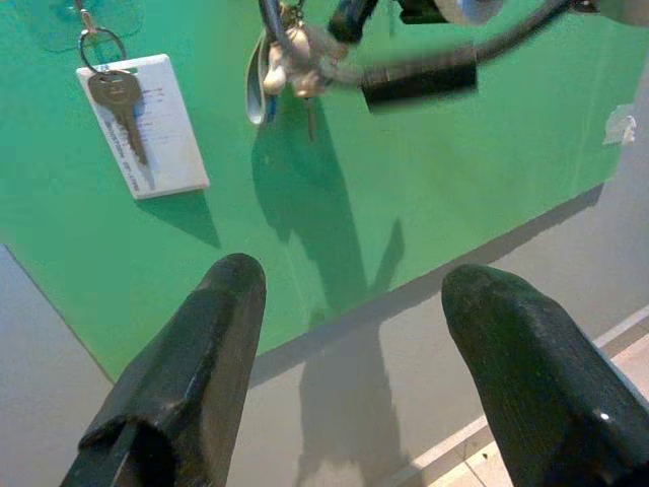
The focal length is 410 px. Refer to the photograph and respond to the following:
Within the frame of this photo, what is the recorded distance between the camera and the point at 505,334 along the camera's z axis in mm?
75

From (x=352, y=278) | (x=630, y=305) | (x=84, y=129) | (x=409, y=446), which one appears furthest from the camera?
(x=630, y=305)

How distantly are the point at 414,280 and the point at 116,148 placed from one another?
33.4cm

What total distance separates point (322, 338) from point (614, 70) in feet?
1.378

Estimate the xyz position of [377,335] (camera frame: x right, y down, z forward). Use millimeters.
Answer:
(60, 112, 495)

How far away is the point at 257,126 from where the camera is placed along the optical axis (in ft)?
0.910

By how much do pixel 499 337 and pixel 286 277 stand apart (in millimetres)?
287

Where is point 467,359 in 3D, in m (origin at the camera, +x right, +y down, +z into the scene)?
(0.031, 0.026, 0.091)

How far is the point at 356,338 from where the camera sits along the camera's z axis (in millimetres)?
477

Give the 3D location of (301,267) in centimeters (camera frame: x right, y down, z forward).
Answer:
(-2.2, 2.3, 35.9)

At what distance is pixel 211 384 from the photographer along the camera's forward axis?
6.1cm

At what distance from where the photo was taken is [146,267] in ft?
0.949

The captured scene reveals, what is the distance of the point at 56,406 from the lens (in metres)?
0.326

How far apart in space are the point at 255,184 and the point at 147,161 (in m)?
0.076

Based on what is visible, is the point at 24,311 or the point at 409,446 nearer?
the point at 24,311

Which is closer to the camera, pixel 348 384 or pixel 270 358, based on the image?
pixel 270 358

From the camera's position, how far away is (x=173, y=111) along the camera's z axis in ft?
0.773

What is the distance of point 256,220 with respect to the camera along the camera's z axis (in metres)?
0.313

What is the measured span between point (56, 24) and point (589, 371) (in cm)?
26.1

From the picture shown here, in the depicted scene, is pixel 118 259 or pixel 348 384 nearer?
pixel 118 259

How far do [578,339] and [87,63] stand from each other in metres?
0.248

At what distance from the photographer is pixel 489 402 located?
8.0cm

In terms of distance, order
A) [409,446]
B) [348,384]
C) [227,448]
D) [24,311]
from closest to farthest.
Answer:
[227,448] < [24,311] < [348,384] < [409,446]
